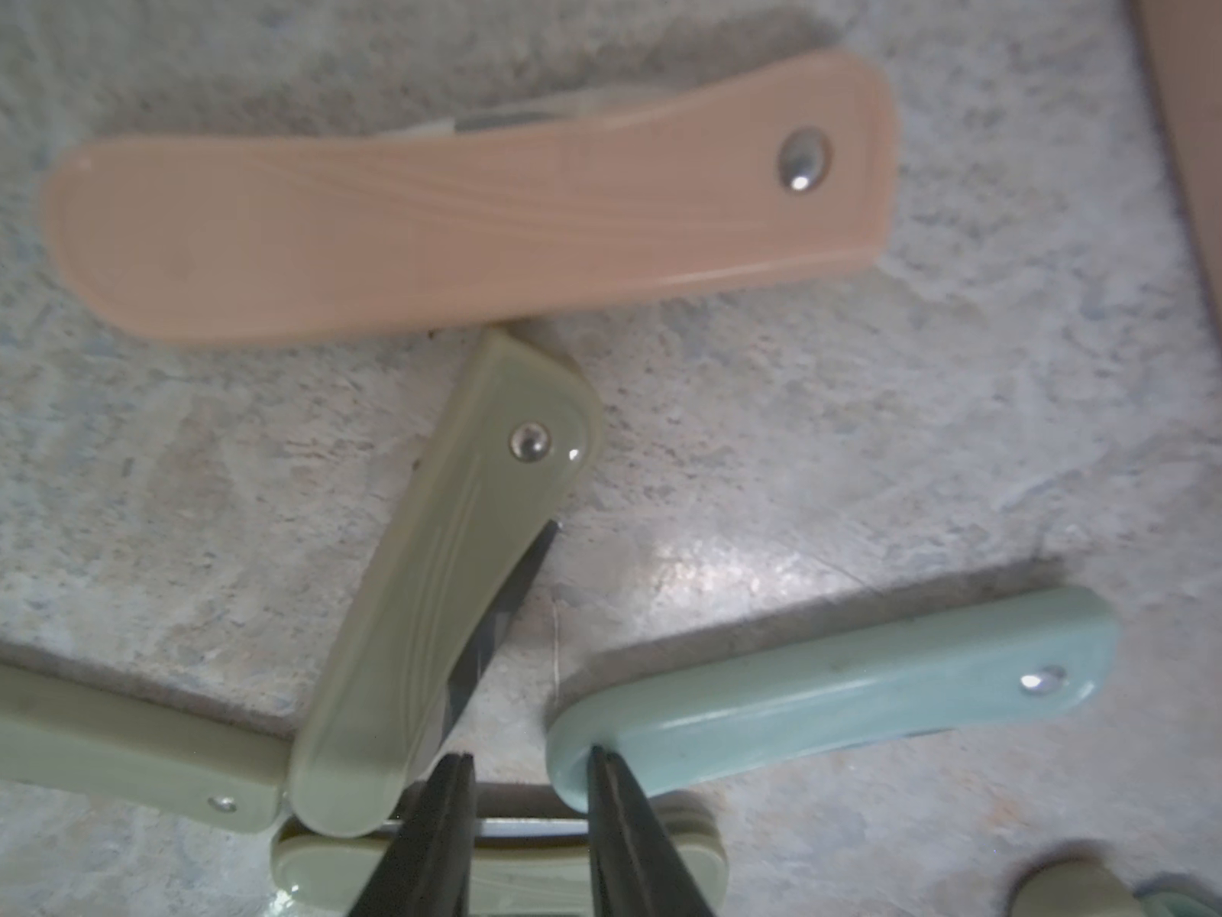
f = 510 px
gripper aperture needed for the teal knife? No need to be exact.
Roughly 2 cm.

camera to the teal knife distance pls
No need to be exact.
Roughly 9 cm.

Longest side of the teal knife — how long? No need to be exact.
Roughly 10 cm.

